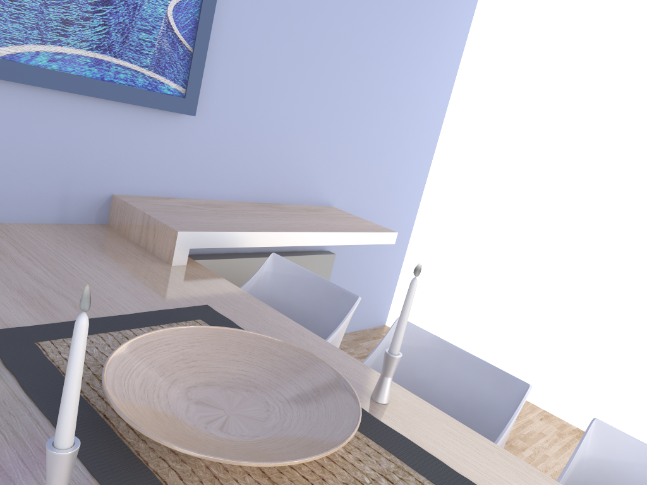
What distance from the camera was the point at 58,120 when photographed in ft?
6.30

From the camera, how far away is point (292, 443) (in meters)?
1.00

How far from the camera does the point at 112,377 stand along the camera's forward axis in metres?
1.01

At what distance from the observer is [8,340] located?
46.3 inches

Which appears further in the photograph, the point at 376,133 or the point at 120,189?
the point at 376,133

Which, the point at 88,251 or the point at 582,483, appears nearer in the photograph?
the point at 582,483

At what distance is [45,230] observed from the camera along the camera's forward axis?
1928mm

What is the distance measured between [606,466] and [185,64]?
187 cm

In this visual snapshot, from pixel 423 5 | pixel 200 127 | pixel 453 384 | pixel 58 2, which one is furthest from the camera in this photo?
pixel 423 5

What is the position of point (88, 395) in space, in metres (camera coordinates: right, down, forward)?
(-0.45, 0.29, 1.06)

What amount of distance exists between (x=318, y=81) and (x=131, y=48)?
1019 mm

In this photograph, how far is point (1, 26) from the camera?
1651 millimetres

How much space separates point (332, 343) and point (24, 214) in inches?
45.5

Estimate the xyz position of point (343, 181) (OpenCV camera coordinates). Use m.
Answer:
(0.11, -0.34, 3.12)

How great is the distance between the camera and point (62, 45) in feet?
5.87

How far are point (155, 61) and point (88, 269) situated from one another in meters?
0.82

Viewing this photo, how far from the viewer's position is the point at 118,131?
6.84 feet

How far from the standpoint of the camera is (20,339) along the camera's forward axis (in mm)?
1194

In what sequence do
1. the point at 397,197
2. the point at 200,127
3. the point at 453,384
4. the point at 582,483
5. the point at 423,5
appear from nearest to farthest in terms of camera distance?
the point at 582,483
the point at 453,384
the point at 200,127
the point at 423,5
the point at 397,197

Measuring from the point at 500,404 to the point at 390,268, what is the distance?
2279 mm

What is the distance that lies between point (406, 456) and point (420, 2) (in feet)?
8.73

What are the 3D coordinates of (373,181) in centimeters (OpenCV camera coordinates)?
(30, -36, 332)
